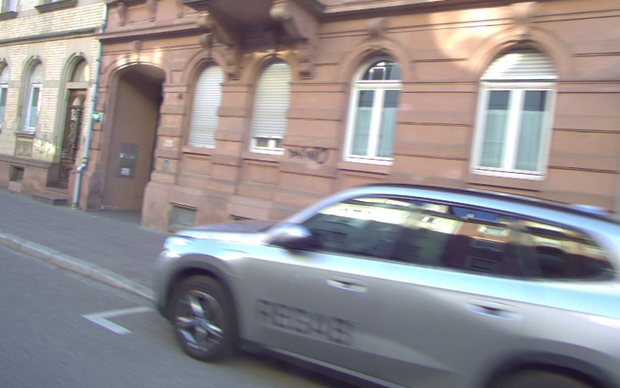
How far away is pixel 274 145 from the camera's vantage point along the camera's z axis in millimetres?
8680

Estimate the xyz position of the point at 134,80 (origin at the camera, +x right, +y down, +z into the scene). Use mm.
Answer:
(-4775, -2971, 12301)

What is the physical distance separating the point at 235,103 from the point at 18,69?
9.67 meters

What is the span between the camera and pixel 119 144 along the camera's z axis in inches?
477

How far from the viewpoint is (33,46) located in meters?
14.0

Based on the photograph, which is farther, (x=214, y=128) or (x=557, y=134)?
(x=214, y=128)

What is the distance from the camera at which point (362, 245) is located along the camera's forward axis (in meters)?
4.33

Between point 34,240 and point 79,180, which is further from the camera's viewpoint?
point 79,180

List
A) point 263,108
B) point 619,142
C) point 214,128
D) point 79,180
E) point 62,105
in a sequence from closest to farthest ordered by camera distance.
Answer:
point 619,142 < point 263,108 < point 214,128 < point 79,180 < point 62,105

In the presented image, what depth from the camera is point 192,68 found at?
9764mm

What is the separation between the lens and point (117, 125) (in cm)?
1208

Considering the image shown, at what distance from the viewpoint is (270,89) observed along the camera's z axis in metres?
8.69

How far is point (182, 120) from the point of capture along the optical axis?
32.3 ft

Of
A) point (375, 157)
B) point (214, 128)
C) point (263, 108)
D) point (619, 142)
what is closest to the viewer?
point (619, 142)

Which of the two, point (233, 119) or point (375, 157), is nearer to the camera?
point (375, 157)

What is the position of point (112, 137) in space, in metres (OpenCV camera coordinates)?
(-5.19, -1.44, 12.01)

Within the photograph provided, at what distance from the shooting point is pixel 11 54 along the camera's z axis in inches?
584

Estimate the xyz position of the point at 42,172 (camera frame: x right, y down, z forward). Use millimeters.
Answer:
(-7525, -596, 12980)

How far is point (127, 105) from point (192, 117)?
333cm

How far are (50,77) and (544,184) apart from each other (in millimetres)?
13514

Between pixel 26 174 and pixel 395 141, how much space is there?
11781 mm

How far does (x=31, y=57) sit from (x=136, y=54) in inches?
215

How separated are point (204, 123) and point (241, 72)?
158cm
